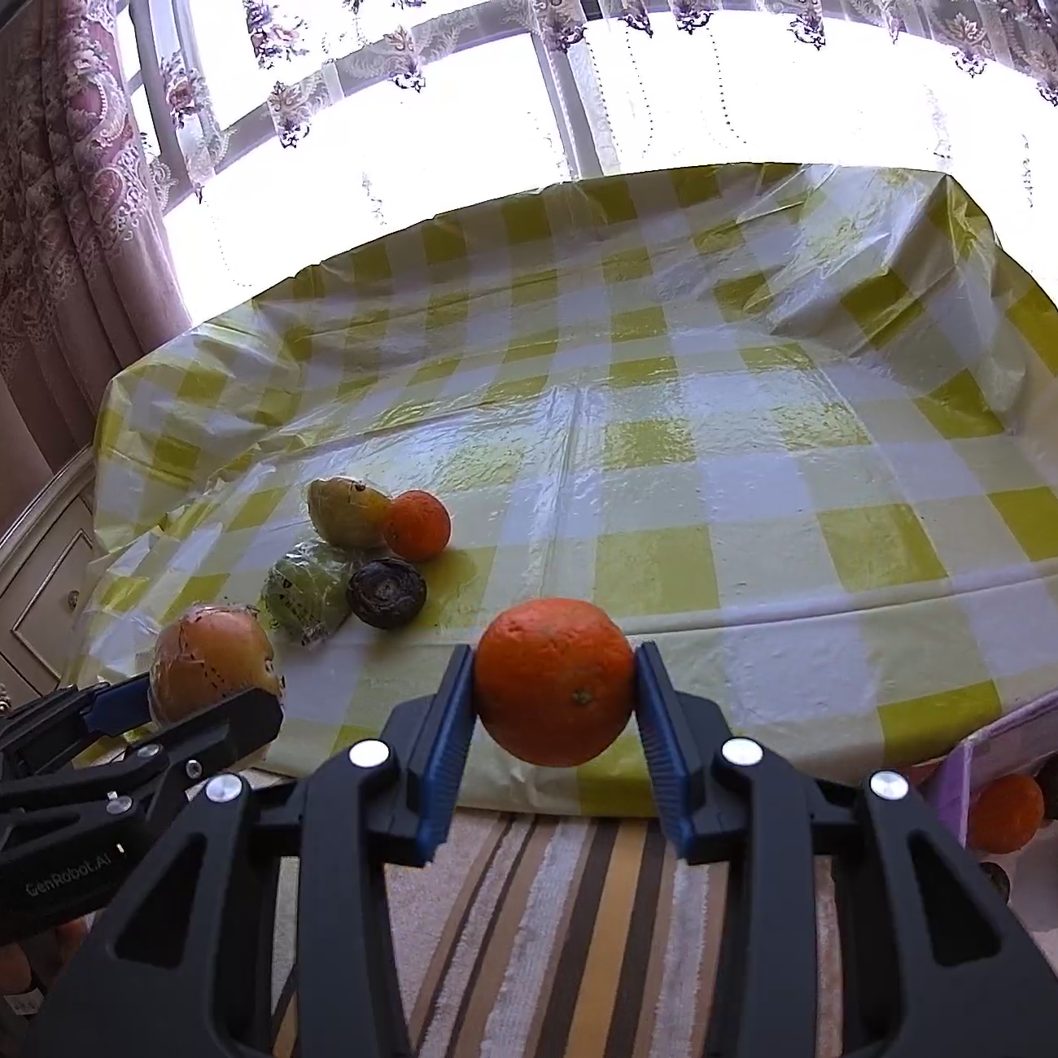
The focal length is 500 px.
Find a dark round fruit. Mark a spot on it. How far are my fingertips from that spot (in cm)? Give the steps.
Where the fingertips would meet: at (562, 674), depth ≈ 12.9 cm
Dark round fruit: at (386, 592), depth ≈ 23.6 cm
Ahead = object depth - fingertip depth = 23.6 - 12.9 = 10.7 cm
Right of the fingertips ≈ -8.6 cm
Down from the fingertips ≈ -0.8 cm
Straight-line distance = √(ahead² + right² + down²) = √(10.7² + (-8.6)² + (-0.8)²) = 13.8 cm
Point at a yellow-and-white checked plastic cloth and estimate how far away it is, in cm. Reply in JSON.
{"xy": [779, 417], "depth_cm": 30.4}
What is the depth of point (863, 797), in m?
0.062
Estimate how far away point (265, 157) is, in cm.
51.3
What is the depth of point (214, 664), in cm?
12.5
